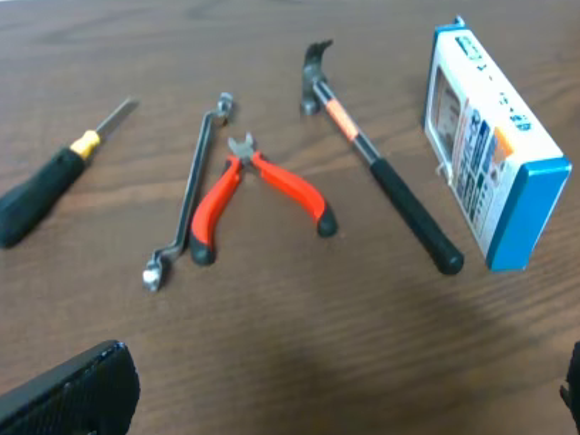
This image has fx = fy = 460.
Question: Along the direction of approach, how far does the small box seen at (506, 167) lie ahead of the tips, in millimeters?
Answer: 133 millimeters

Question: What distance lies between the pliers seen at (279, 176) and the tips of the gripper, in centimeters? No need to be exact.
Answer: 21 centimeters

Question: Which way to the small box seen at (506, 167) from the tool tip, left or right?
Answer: Right

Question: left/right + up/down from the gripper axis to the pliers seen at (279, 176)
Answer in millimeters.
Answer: Left by 41 millimeters, down by 30 millimeters

